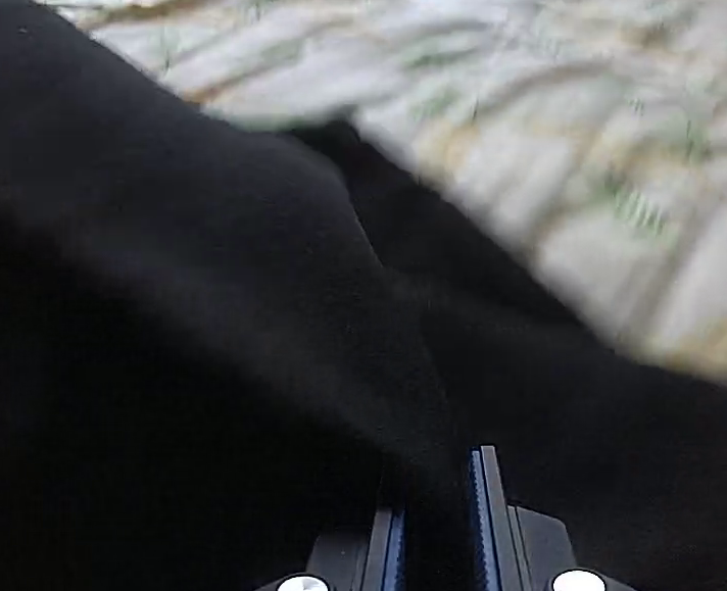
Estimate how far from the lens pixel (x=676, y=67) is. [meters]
0.355 metres
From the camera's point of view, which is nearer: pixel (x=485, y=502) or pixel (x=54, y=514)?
pixel (x=485, y=502)
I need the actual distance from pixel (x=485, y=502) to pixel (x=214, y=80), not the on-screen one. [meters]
0.319 metres
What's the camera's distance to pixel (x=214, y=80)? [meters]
0.349 metres
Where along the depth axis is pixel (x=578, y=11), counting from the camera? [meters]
0.408 metres
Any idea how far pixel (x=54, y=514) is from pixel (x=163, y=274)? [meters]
0.071 metres
